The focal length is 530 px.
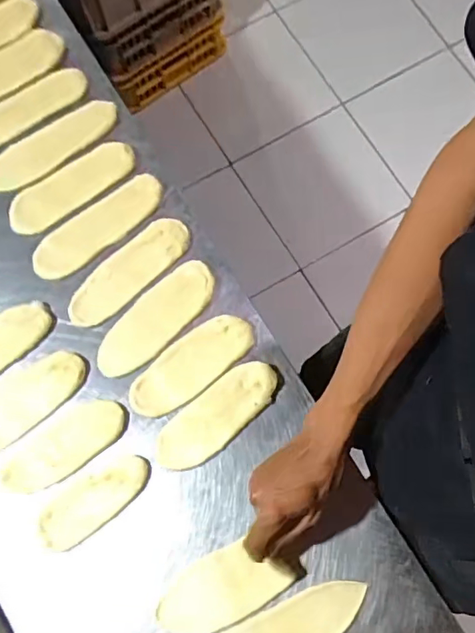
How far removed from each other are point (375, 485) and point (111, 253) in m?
0.42

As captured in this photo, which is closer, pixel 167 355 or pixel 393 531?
pixel 393 531

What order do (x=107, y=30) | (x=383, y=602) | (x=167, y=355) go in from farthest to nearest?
(x=107, y=30), (x=167, y=355), (x=383, y=602)

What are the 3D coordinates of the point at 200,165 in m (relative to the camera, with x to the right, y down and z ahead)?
(-0.097, -0.422, 1.665)

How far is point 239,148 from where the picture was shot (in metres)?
1.76

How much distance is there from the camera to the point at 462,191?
354mm

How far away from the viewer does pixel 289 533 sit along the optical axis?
496mm

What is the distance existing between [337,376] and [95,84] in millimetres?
538

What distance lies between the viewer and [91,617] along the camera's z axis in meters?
0.55

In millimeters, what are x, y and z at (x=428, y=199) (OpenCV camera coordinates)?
(136, -80, 379)

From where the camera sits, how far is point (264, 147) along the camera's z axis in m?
1.77

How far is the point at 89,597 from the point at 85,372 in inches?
10.00

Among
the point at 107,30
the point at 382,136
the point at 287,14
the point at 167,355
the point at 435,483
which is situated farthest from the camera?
the point at 287,14

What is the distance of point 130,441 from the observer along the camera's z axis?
60.0 cm

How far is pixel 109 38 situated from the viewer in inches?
60.14

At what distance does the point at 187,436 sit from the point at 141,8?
1318 millimetres

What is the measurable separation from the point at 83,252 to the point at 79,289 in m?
0.05

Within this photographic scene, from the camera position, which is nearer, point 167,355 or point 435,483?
point 435,483

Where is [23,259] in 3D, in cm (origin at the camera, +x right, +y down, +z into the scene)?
(-25.8, -6.2, 70.2)

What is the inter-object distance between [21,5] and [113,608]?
2.525 feet

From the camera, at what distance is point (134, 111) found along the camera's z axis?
170.1 centimetres

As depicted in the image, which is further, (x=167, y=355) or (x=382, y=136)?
(x=382, y=136)

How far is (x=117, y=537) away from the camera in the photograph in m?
0.58
